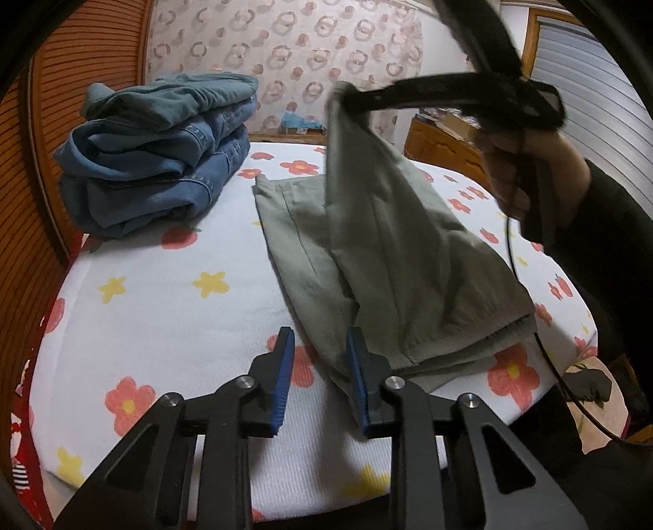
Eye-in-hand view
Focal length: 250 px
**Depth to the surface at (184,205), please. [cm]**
Estimated at 18.2 cm.

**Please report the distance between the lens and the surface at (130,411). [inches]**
About 3.4 in.

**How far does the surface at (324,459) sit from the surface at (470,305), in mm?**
I get 134 mm.

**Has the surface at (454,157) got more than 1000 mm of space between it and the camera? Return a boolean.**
true

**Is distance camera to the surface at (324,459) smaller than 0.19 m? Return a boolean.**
true

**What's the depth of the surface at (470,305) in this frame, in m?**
The camera is 0.153 m from the surface at (470,305).

